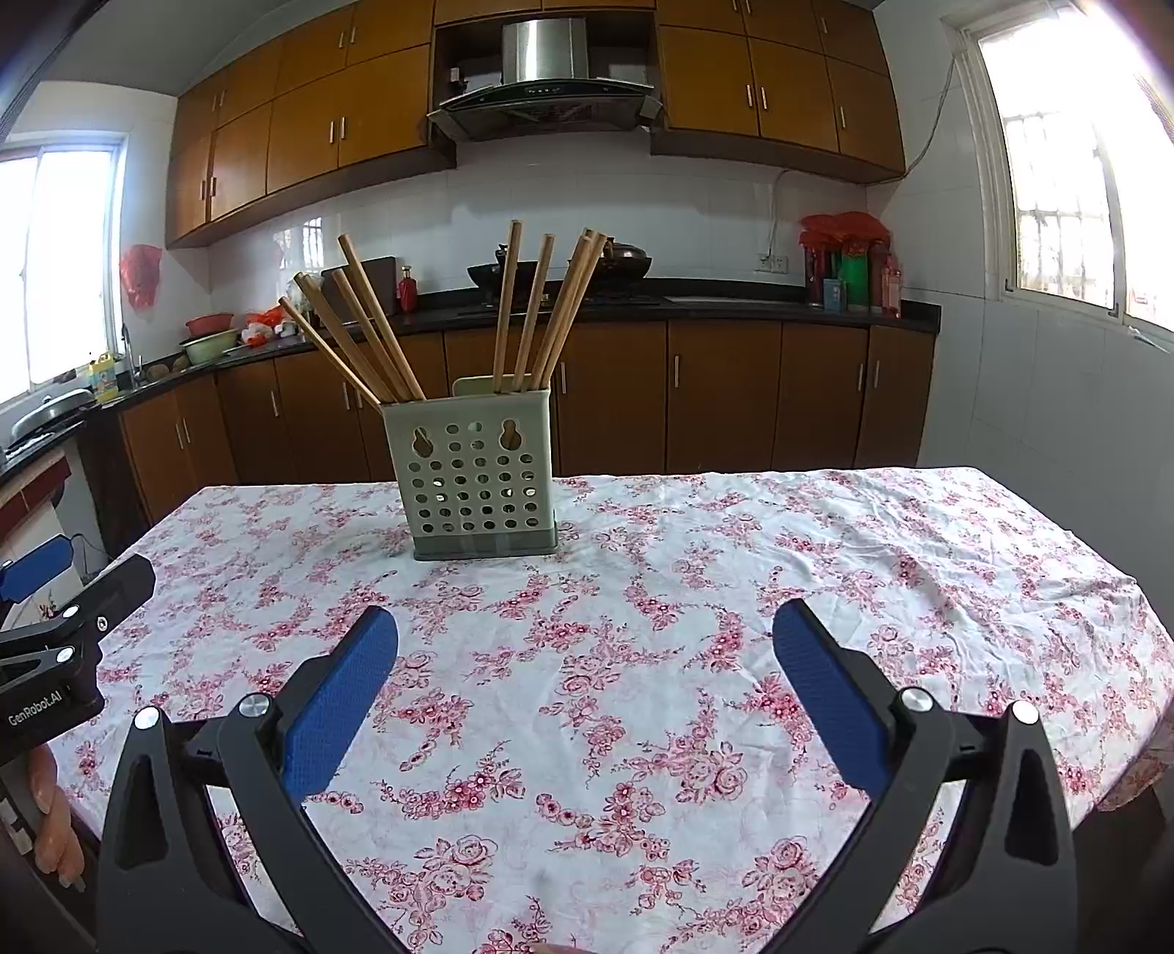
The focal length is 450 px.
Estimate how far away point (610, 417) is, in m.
1.59
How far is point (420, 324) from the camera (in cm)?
145.1
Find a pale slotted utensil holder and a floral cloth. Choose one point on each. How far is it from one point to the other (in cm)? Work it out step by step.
Pale slotted utensil holder: pixel (470, 459), depth ≈ 35.0 cm
Floral cloth: pixel (588, 756), depth ≈ 20.8 cm
Offset in the image plane ≈ 18.8 cm
Depth offset = 35.0 - 20.8 = 14.2 cm
Straight-line distance = √(offset in the image plane² + depth offset²) = √(18.8² + 14.2²) = 23.6 cm
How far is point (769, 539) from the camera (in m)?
0.40
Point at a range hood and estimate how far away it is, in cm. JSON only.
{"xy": [548, 91], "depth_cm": 120.8}
